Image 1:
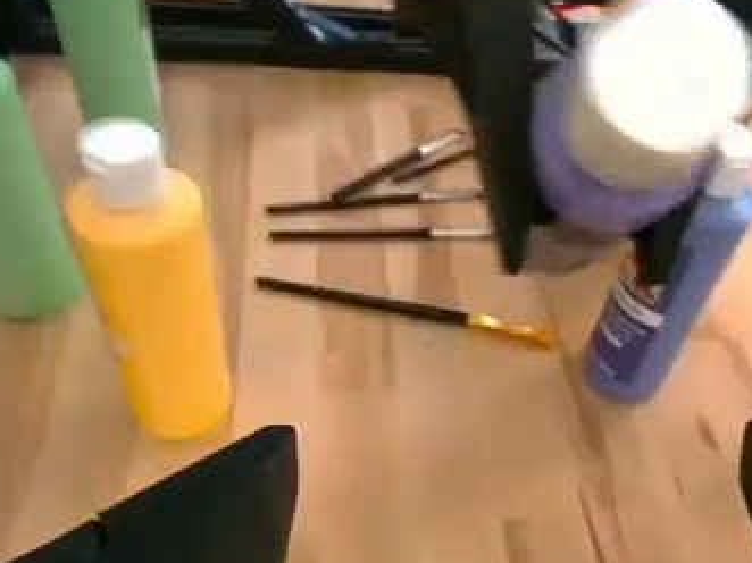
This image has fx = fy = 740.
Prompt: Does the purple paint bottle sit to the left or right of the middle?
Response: right

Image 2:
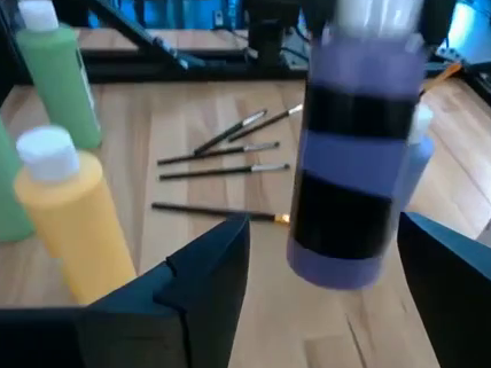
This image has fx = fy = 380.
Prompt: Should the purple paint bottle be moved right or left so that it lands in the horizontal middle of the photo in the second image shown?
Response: left

